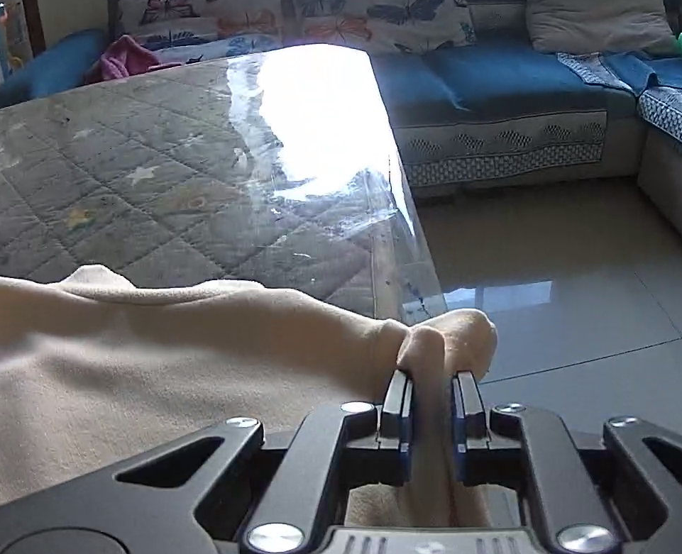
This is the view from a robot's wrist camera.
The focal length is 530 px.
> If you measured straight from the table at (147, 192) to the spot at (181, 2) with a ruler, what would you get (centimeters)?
161
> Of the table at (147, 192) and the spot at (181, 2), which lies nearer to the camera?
table at (147, 192)
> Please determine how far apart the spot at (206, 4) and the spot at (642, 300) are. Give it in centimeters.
165
